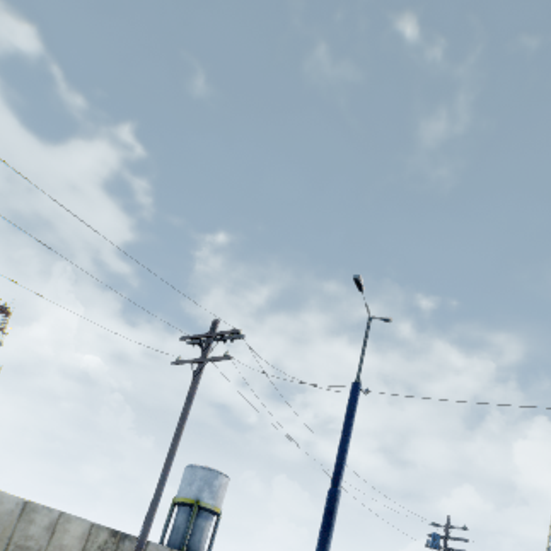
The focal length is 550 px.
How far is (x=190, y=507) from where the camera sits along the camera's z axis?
4354 cm

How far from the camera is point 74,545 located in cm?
1581

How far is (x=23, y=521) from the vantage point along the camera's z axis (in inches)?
583

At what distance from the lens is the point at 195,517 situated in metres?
43.1

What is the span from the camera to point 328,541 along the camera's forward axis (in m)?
10.8

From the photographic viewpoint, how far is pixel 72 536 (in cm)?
1583

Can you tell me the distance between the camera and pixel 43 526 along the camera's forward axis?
15.2 metres

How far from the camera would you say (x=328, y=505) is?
11.3 meters
